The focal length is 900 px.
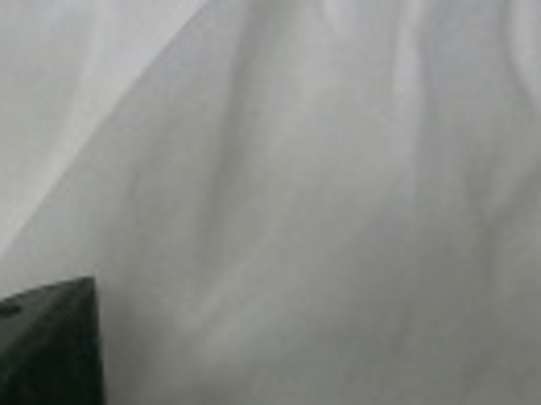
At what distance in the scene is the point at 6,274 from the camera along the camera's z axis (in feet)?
0.45

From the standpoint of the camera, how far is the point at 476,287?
0.421 feet

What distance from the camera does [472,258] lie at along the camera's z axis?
0.13m

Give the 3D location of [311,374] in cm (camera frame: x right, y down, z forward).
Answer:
(0.6, 2.3, 12.1)

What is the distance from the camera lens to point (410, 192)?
14.0cm

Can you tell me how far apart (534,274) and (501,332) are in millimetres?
11

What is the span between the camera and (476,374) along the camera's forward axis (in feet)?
0.40

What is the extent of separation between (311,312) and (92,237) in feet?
0.12

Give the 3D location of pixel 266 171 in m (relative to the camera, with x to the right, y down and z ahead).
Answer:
(0.000, -0.005, 0.147)

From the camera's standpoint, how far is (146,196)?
141 millimetres

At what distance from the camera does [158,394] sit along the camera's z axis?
0.12 metres

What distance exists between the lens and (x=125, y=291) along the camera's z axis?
0.432 ft

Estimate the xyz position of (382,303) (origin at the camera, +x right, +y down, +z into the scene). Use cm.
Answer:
(1.6, 1.5, 12.7)

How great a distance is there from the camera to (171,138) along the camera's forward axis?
0.487 ft
